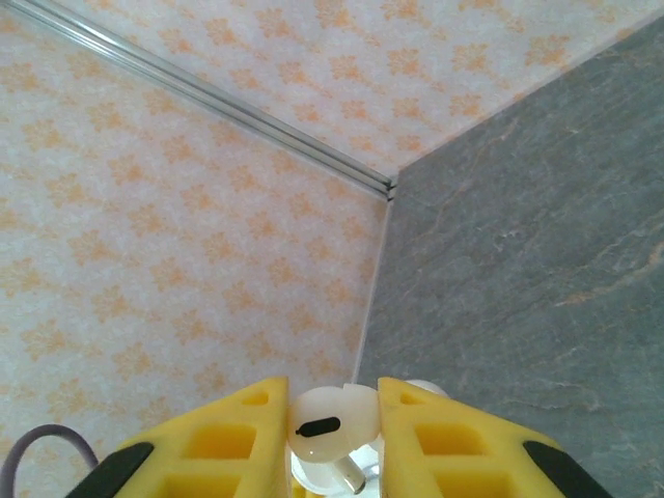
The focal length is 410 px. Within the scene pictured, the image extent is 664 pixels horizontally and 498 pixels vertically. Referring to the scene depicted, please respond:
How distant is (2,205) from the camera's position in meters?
0.578

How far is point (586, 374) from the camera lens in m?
0.365

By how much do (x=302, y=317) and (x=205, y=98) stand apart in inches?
17.52

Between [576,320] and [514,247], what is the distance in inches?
4.90

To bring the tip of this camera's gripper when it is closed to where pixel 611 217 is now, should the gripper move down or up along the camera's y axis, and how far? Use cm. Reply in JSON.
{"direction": "up", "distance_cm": 6.3}

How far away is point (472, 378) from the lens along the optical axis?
1.562ft

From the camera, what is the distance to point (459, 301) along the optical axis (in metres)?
0.543

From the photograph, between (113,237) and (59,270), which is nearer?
(59,270)

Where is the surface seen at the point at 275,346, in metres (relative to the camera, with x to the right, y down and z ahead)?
(-0.109, 0.181, 0.730)

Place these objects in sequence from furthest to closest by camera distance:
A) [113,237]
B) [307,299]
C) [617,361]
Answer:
1. [307,299]
2. [113,237]
3. [617,361]

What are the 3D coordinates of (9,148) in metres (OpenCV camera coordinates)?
(-0.485, -0.144, 0.597)

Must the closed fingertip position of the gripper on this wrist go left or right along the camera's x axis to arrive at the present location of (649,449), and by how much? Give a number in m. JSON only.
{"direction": "right", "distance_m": 0.238}

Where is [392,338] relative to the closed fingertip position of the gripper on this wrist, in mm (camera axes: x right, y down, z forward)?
(89, 113, 551)

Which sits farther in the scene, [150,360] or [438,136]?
[438,136]

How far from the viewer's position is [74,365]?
1.906 ft

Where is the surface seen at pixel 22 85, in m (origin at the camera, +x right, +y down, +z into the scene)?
(-0.485, -0.247, 0.621)

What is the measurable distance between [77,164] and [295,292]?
41.8 centimetres

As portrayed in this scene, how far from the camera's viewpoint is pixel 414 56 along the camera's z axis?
1.914ft

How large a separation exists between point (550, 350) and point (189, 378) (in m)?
0.527

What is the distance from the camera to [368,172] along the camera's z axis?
87.8cm

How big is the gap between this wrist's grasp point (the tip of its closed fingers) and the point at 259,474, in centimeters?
3.9

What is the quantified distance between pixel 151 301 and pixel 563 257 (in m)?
0.586

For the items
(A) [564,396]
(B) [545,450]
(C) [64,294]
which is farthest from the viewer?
(C) [64,294]

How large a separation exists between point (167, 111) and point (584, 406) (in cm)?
74.4

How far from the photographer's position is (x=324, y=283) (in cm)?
80.3

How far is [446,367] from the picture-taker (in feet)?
1.701

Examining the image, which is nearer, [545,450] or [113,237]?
[545,450]
